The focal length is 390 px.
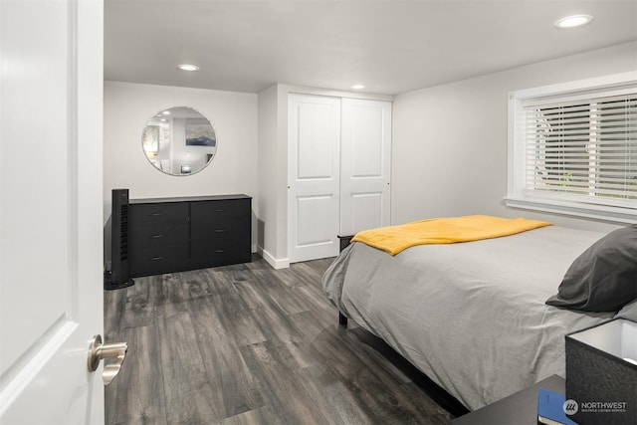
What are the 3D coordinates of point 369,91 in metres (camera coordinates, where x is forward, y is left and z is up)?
(4.98, -0.66, 1.57)

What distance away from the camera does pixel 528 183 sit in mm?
3805

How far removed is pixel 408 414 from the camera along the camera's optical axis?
1982mm

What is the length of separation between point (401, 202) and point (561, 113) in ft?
7.58

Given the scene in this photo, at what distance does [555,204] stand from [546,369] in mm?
2470

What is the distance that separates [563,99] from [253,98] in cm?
363

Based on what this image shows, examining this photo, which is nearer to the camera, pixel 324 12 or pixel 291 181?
pixel 324 12

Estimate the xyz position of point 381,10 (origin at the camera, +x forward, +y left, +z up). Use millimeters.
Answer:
(2365, -388, 1241)

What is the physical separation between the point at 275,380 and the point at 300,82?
3277 mm

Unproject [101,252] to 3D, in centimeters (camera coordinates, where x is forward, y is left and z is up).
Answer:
(81, 46, -8)

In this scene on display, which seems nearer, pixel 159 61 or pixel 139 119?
pixel 159 61

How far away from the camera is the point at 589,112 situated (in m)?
3.27

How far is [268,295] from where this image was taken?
378 centimetres

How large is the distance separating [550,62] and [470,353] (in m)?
2.94

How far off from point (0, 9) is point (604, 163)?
3916 millimetres

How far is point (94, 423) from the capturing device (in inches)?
29.6

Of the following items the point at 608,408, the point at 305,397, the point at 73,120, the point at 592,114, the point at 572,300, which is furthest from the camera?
the point at 592,114

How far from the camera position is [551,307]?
157cm

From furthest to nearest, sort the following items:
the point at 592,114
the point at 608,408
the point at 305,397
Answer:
the point at 592,114 > the point at 305,397 > the point at 608,408

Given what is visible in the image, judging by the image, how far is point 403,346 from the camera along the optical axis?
2.22 m

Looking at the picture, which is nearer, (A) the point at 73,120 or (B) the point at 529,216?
(A) the point at 73,120

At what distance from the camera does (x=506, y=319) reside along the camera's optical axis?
1679 mm

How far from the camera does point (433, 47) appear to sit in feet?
10.1
